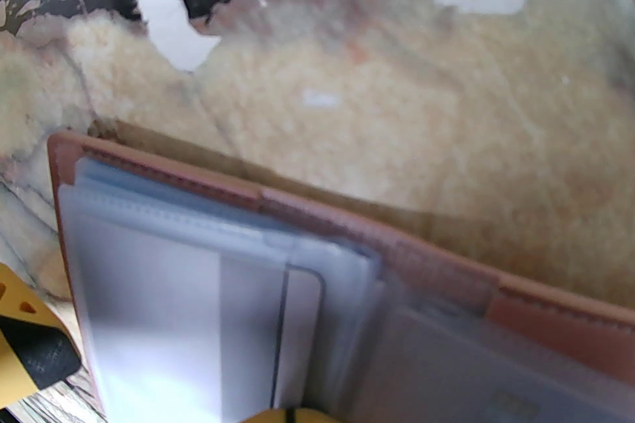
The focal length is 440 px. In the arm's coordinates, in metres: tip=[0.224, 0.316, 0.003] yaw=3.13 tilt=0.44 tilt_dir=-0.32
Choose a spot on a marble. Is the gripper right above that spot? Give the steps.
Marble: pixel (567, 140)
Going straight down, the gripper lands at: (303, 393)
Error right in the image ≈ 0.041 m
Error up in the image ≈ 0.061 m
Image right, in the arm's axes = (cos(yaw), sin(yaw)) = (cos(3.13), sin(3.13)) = (-1.000, 0.012)
Image up, in the arm's axes = (-sin(yaw), cos(yaw)) = (-0.012, -1.000)
Move = error right × image right + error up × image up = 0.041 × (-1.000, 0.012) + 0.061 × (-0.012, -1.000) = (-0.042, -0.061) m
New position = tip + move = (0.224, 0.316) + (-0.042, -0.061) = (0.182, 0.255) m
Distance to move = √((-0.042)² + (-0.061)²) = 0.074 m
Lined up (within 0.02 m)? 0.074 ≥ 0.02, so no
